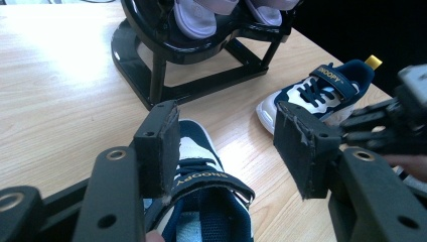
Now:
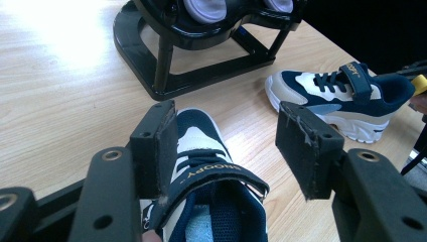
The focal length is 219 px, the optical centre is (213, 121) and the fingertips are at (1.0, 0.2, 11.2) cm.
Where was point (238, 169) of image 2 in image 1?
[225, 177]
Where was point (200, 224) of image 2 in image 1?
[190, 230]
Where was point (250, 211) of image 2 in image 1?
[236, 216]
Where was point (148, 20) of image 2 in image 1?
[141, 38]
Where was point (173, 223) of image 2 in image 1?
[161, 230]
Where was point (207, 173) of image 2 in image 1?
[195, 181]
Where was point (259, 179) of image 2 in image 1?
[245, 186]
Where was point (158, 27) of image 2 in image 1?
[151, 44]
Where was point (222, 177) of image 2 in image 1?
[208, 185]
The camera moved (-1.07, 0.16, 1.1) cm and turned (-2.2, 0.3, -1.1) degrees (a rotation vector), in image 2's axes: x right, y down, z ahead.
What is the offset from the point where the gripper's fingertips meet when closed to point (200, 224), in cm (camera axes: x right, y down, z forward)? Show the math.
Match in image 1: (190, 230)
Lens distortion: small
Corrected for the turn = (190, 230) rotated by (2.2, -0.3, 1.1) degrees = (187, 219)
Shift in x = 187 − 200 = -13 px
Pixels from centre = 187 − 213 = -26 px
Depth = (focal length × move right − pixels from centre × move ahead) ÷ shift = (219 × (-1.07) − (-26) × 1.1) ÷ (-13) = (-234.33 − (-28.6)) ÷ (-13) = -205.73 ÷ (-13) = 15.8 cm
Right of the camera = (x − centre x) × depth ÷ focal length = (200 − 213) × 15.8 ÷ 219 = -0.9 cm
Down from the camera = (y − centre y) × depth ÷ focal length = (224 − 121) × 15.8 ÷ 219 = 7.4 cm
Offset = (right, down, depth) − fingertips = (-0.9, 7.4, 15.8) − (1.0, 0.2, 11.2) = (-1.9, 7.2, 4.6) cm
Is that point where the fingertips would close? no
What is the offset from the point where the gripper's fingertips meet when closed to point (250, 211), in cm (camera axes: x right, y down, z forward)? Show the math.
Match in image 1: (236, 216)
Lens distortion: small
Corrected for the turn = (236, 216) rotated by (2.2, -0.3, 1.1) degrees = (233, 207)
Shift in x = 233 − 250 = -17 px
Pixels from centre = 233 − 213 = 20 px
Depth = (focal length × move right − pixels from centre × move ahead) ÷ shift = (219 × (-1.07) − 20 × 1.1) ÷ (-17) = (-234.33 − 22) ÷ (-17) = -256.33 ÷ (-17) = 15.1 cm
Right of the camera = (x − centre x) × depth ÷ focal length = (250 − 213) × 15.1 ÷ 219 = 2.6 cm
Down from the camera = (y − centre y) × depth ÷ focal length = (211 − 121) × 15.1 ÷ 219 = 6.2 cm
Offset = (right, down, depth) − fingertips = (2.6, 6.2, 15.1) − (1.0, 0.2, 11.2) = (1.6, 6.0, 3.9) cm
Is that point where the fingertips would close? no
